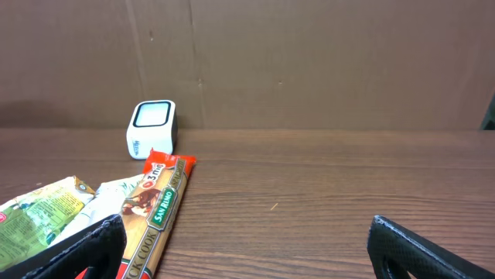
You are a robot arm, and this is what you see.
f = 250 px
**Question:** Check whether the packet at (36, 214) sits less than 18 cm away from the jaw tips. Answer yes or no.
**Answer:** No.

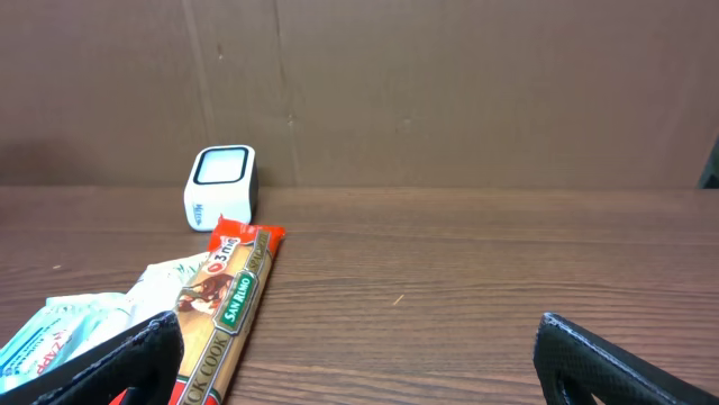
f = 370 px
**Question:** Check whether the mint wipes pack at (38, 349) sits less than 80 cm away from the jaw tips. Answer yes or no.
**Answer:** Yes.

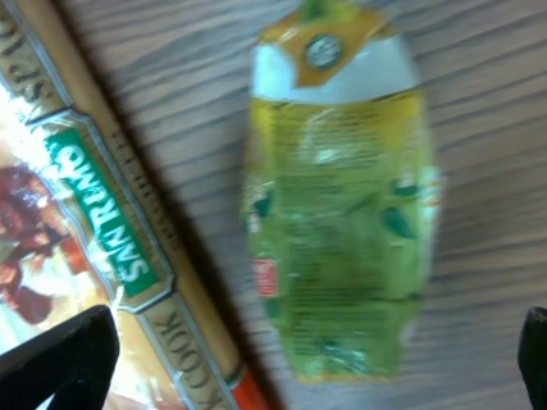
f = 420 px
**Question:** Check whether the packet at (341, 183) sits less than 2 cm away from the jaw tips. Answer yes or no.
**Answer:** No.

